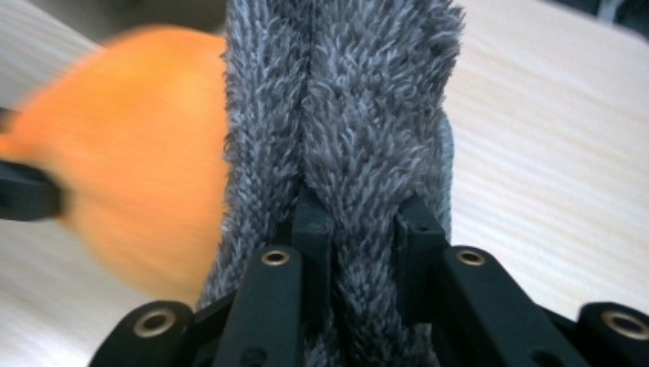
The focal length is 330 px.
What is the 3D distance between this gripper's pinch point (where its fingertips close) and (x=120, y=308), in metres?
0.138

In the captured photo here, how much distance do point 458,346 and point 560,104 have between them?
291mm

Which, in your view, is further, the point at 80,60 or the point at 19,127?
the point at 80,60

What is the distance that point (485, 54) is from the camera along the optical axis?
29.7cm

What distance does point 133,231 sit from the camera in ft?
0.303

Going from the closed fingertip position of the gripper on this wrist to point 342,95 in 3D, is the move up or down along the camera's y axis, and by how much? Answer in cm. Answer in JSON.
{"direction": "up", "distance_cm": 2.7}

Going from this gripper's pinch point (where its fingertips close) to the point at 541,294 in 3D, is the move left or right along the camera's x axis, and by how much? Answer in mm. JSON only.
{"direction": "right", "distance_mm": 119}

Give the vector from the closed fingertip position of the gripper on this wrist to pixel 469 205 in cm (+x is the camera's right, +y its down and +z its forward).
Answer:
(8.7, 0.8, 10.7)

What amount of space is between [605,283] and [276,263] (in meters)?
0.231

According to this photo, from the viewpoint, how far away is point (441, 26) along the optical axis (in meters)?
0.076

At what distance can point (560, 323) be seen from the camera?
0.061 m

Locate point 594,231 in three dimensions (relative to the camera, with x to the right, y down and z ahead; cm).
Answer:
(18.0, 3.2, 21.9)

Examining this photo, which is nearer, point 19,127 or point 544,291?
point 19,127

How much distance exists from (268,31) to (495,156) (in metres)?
0.214

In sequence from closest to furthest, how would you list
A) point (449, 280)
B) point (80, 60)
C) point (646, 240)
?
point (449, 280), point (646, 240), point (80, 60)

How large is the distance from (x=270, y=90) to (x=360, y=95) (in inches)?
0.86

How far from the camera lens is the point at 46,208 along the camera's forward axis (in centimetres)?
9.7

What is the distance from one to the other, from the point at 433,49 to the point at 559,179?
0.713 feet

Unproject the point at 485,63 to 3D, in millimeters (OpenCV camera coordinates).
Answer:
(142, -105, 290)

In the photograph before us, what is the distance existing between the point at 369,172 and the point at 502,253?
0.169m

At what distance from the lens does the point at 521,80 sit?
285 mm

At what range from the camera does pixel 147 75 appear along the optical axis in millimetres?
97

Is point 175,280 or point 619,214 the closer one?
point 175,280

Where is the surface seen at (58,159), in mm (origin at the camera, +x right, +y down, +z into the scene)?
(-71, -6, 89)

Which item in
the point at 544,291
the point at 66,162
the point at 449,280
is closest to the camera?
the point at 449,280

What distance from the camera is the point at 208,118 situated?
0.094m

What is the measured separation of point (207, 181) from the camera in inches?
3.67
